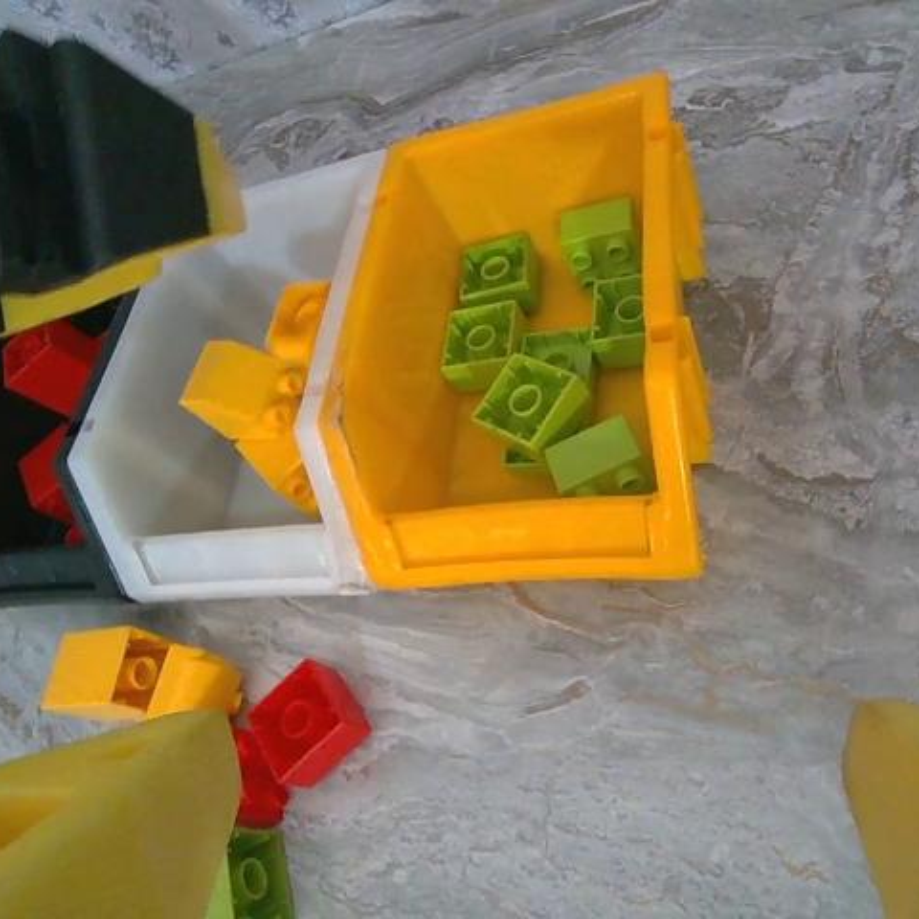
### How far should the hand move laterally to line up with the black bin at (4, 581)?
Left by 24.8 cm

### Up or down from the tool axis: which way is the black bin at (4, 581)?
Down

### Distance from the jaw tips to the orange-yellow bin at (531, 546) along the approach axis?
About 14.5 cm

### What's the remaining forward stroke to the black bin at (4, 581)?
About 22.1 cm

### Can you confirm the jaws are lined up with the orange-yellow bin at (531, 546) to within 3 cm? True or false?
False

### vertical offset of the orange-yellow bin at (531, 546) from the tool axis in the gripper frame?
Down by 6.1 cm

